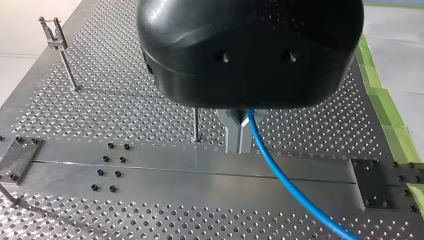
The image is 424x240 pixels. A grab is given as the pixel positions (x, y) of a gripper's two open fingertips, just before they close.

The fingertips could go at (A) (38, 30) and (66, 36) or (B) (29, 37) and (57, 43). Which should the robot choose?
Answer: A

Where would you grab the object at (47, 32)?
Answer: [[34, 35], [72, 28]]

